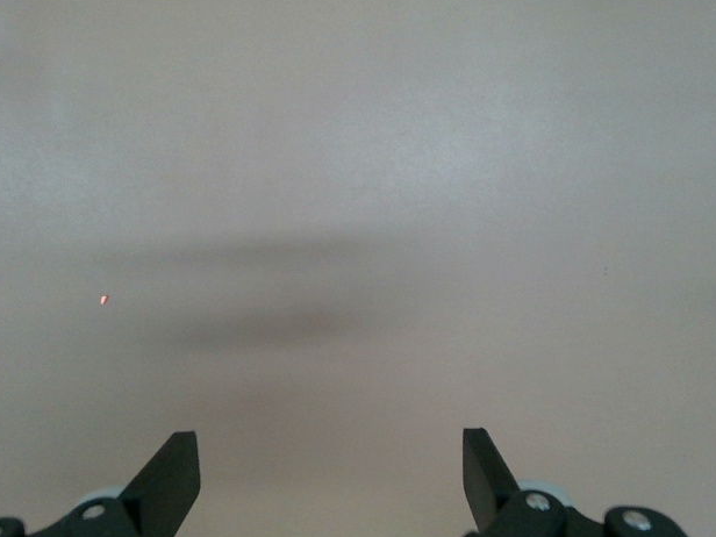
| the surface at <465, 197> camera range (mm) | 560 |
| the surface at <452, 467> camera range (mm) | 615 |
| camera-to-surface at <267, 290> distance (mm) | 586 |
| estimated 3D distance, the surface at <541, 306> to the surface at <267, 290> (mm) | 355 |
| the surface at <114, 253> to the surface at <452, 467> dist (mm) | 537 |
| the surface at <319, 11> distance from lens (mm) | 532 |
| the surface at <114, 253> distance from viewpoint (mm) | 585 |
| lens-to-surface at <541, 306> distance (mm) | 579 |
